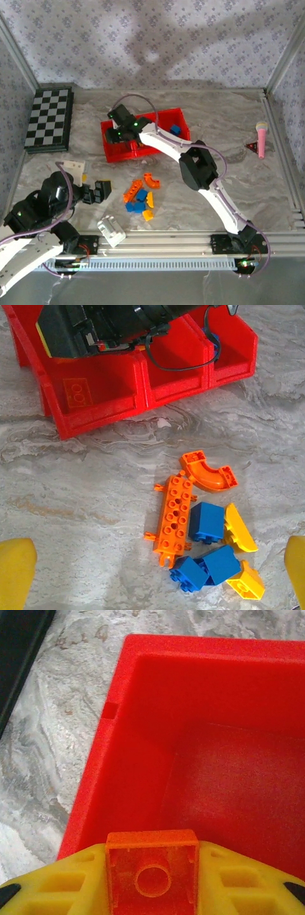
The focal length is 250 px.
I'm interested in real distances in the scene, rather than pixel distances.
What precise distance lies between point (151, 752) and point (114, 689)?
4.1cm

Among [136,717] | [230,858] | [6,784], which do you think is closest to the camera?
[230,858]

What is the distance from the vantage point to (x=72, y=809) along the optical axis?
10.1 cm

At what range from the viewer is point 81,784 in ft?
0.332

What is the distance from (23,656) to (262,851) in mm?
253

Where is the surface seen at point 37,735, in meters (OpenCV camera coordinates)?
(-0.104, -0.024, 0.222)

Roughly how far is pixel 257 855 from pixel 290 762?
0.055 metres

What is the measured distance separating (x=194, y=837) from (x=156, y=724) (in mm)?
64

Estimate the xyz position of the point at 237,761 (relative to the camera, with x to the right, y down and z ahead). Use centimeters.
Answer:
(5.2, -0.1, 15.2)

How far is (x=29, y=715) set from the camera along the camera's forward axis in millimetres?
230

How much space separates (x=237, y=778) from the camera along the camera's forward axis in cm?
15.0

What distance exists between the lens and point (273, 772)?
0.143 metres

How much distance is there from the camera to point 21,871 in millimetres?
200

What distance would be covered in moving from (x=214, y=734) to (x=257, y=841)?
0.069 metres

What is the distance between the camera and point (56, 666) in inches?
8.98

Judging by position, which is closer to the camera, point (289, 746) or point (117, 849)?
point (117, 849)

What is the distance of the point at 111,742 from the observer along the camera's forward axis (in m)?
0.101

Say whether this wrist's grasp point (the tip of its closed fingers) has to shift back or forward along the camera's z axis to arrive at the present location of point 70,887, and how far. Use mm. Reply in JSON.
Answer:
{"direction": "back", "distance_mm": 22}

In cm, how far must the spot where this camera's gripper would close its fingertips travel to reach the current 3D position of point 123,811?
3.2

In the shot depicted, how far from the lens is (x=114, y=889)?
0.082 metres

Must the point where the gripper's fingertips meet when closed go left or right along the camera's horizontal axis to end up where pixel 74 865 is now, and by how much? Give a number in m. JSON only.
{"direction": "left", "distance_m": 0.023}

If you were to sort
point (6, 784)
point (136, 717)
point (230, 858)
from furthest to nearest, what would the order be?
point (6, 784)
point (136, 717)
point (230, 858)

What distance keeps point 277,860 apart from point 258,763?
0.054 m

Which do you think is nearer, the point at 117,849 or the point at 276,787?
the point at 117,849

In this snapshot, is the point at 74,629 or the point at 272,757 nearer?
the point at 272,757

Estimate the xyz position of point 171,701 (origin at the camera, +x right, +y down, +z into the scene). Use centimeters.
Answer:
(0.9, -3.0, 12.4)

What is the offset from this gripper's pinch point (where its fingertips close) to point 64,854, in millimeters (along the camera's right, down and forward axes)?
(-34, 1, 3)
